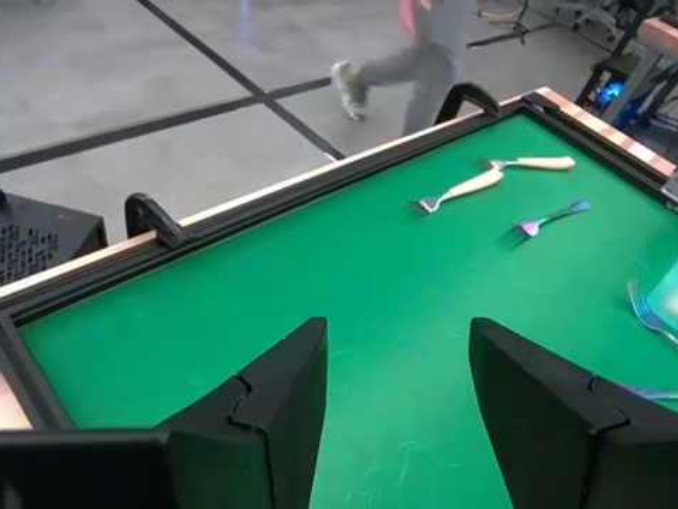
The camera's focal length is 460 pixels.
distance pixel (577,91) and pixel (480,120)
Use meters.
3.11

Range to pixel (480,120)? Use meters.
0.77

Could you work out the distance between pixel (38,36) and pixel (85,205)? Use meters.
1.23

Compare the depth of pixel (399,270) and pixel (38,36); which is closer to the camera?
pixel (399,270)

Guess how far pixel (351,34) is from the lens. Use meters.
3.06

